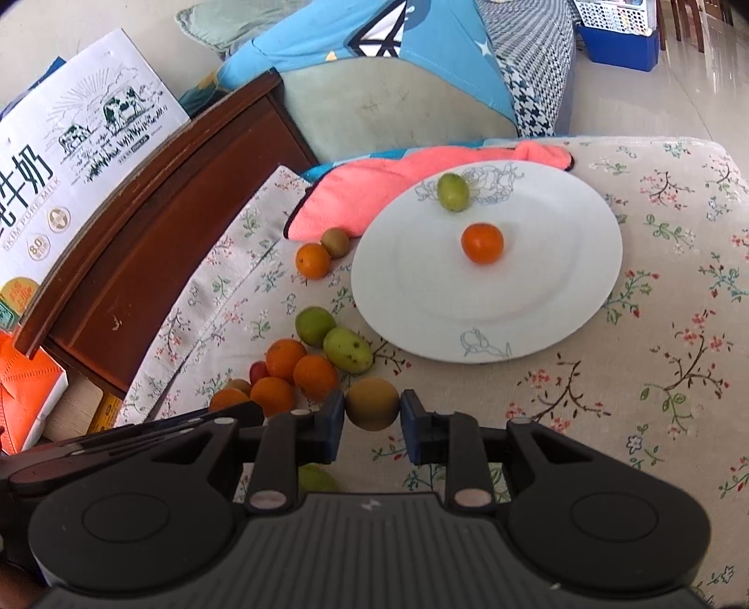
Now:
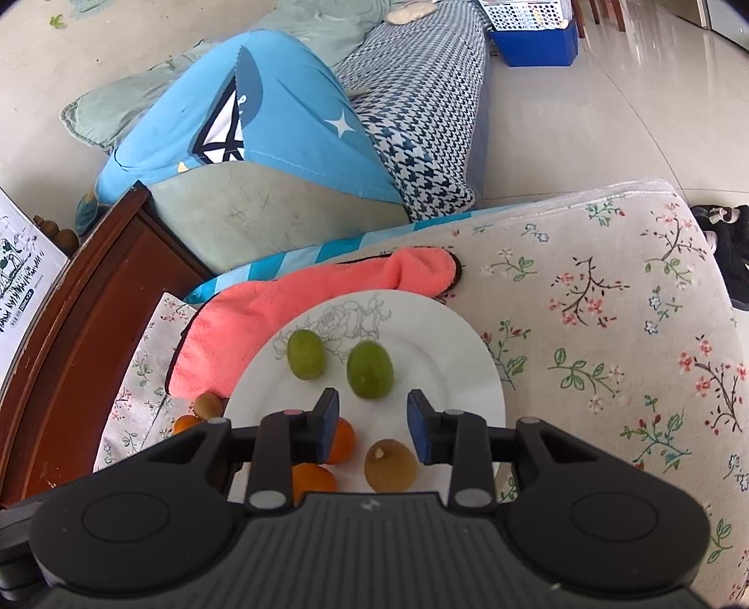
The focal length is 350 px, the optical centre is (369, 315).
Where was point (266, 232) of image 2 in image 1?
[393, 127]
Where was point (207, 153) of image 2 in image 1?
[362, 47]
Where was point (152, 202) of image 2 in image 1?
[282, 89]
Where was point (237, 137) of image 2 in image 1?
[396, 38]
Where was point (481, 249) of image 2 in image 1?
[587, 154]
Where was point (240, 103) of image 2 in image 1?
[407, 12]
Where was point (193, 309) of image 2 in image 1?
[308, 183]
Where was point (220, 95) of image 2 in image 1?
[391, 2]
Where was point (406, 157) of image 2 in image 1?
[520, 94]
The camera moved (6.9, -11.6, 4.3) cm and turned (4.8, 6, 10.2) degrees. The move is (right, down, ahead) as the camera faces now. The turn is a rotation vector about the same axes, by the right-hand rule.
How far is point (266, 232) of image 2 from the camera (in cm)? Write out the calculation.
In image 1: (393, 127)
Lens distortion: too large to triangulate
Estimated depth ~ 39.8 cm
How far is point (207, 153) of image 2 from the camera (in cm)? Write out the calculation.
In image 1: (362, 47)
Lens distortion: too large to triangulate
Estimated depth ~ 30.3 cm
